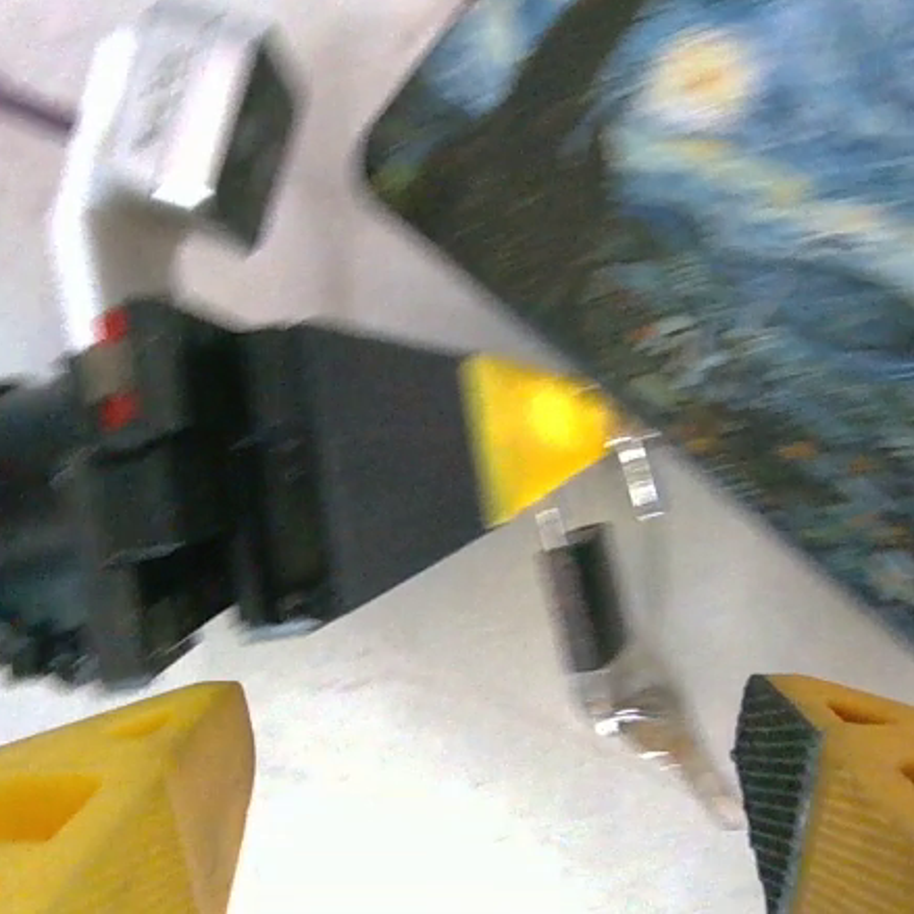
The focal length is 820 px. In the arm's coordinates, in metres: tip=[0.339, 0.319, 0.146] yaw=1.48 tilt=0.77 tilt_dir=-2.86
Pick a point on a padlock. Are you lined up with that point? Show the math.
Padlock: pixel (581, 598)
Where the gripper would land, going straight down: (667, 665)
Gap right in the image ≈ -0.012 m
Gap up in the image ≈ 0.016 m
Image right, in the arm's axes = (cos(yaw), sin(yaw)) = (cos(1.48), sin(1.48)) = (0.091, 0.996)
Image up, in the arm's axes = (-sin(yaw), cos(yaw)) = (-0.996, 0.091)
Move = gap right × image right + gap up × image up = -0.012 × (0.091, 0.996) + 0.016 × (-0.996, 0.091) = (-0.017, -0.010) m
Target = tip + move = (0.339, 0.319) + (-0.017, -0.010) = (0.322, 0.309) m
Distance to move = √((-0.017)² + (-0.010)²) = 0.01972 m
Lined up (within 0.02 m)? 0.01972 < 0.02, so yes
